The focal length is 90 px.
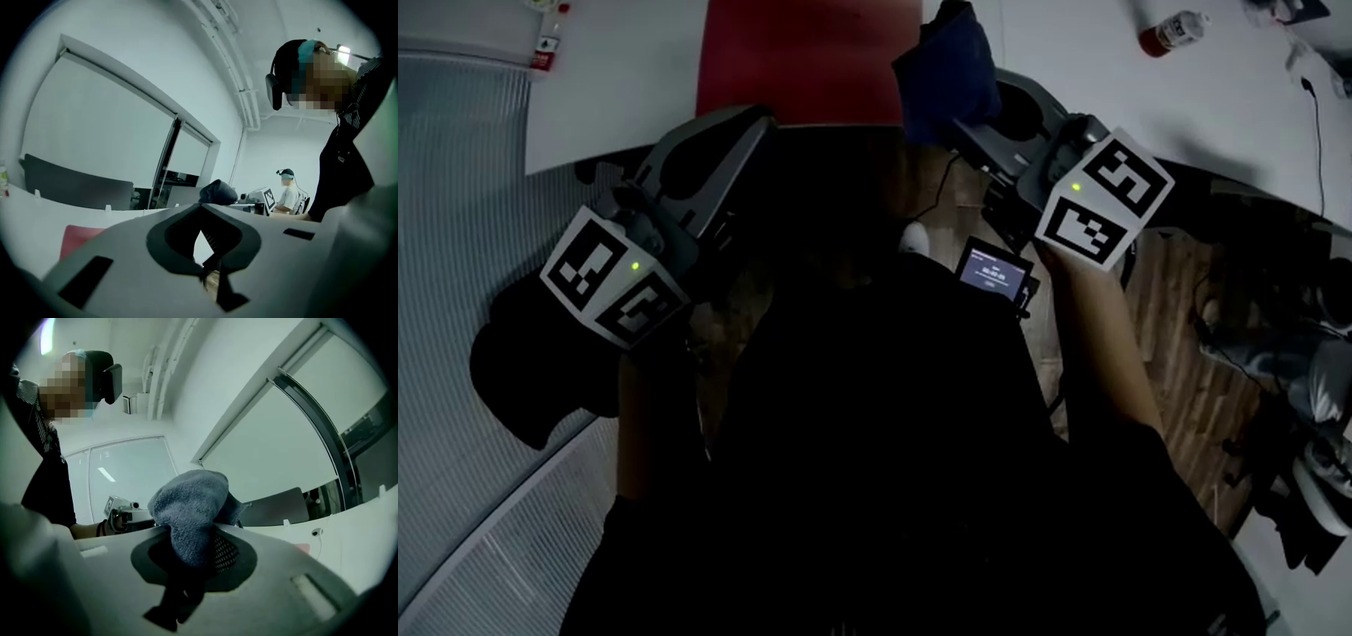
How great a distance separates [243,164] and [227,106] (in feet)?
4.93

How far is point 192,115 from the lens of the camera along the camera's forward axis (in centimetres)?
94.4

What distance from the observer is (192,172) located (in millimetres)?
1386

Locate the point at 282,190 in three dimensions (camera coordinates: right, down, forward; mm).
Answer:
(1877, 733, 1684)

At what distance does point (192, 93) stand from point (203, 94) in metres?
0.19

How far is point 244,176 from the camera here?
224.9 cm

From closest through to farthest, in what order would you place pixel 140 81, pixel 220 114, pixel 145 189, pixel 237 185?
pixel 140 81
pixel 145 189
pixel 220 114
pixel 237 185

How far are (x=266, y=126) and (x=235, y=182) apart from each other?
5.791 ft

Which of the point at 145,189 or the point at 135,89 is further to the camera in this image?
the point at 145,189

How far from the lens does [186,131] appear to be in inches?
45.85

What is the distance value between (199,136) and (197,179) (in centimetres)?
70.4

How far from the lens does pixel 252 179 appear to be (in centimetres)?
212.8

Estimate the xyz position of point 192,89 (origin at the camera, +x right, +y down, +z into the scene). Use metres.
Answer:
(-0.070, -0.753, 0.876)

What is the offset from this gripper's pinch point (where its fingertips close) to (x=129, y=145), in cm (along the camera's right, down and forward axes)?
(-57.8, -16.7, 55.2)

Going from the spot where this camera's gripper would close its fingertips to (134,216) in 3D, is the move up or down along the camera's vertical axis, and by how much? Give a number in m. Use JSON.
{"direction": "down", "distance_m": 0.366}

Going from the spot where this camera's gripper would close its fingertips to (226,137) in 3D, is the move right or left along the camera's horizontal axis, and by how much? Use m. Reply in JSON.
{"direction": "right", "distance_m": 0.465}

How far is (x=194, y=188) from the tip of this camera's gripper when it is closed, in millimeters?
981

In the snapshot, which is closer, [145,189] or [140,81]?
[140,81]

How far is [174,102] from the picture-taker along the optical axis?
0.76m

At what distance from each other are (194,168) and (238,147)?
1407 millimetres

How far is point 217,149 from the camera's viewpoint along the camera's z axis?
1.50 meters

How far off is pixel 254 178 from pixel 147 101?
2494 millimetres

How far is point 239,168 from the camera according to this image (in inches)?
91.80

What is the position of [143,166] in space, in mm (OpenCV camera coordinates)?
(-512, 66, 784)

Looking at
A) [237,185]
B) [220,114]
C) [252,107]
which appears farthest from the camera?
[237,185]

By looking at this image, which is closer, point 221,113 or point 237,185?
point 221,113

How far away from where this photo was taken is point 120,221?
0.43m
